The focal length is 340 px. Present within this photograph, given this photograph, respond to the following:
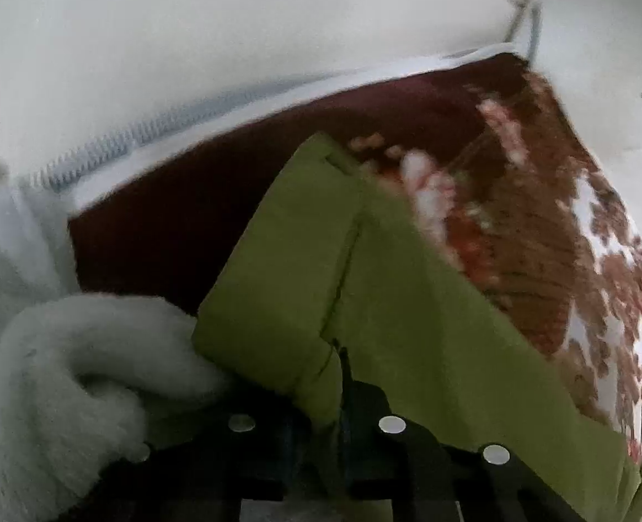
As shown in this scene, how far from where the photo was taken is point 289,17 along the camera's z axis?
8.35 inches

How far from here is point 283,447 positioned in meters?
0.073

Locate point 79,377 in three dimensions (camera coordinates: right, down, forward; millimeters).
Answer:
(-63, 29, 68)

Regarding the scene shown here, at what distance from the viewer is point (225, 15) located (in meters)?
0.174

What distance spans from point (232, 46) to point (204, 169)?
107 mm

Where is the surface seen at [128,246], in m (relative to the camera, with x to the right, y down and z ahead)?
(-0.086, -0.007, 0.136)

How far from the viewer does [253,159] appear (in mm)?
186

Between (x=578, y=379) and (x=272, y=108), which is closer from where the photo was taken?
(x=272, y=108)

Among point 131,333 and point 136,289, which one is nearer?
point 131,333

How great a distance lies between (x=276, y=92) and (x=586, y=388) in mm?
455

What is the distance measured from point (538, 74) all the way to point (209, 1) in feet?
2.340

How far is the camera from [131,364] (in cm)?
7.7

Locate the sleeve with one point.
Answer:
(288, 278)

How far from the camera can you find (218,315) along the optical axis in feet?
0.293

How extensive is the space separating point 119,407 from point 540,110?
70.3cm

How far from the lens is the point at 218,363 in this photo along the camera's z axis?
9.2 centimetres

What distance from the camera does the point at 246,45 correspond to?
20.7cm

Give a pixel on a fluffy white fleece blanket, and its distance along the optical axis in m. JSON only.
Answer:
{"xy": [35, 383], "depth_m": 0.053}

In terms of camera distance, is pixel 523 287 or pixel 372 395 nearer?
pixel 372 395
